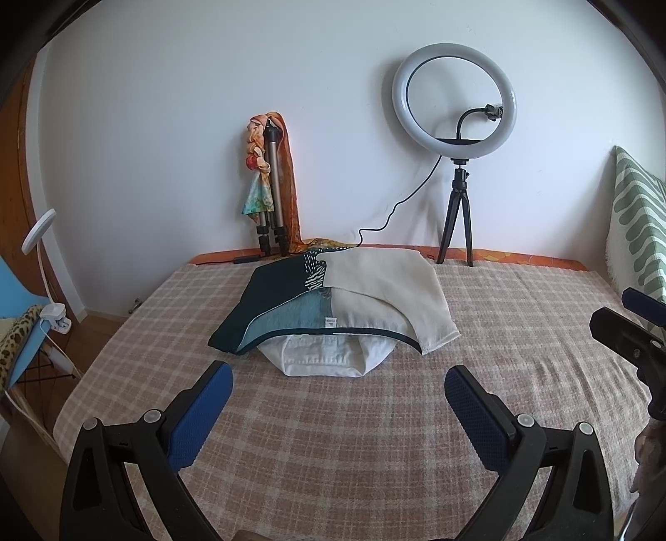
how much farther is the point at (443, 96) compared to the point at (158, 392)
12.8 cm
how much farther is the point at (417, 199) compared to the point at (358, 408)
28.4 cm
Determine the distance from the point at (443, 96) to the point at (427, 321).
47.6 cm
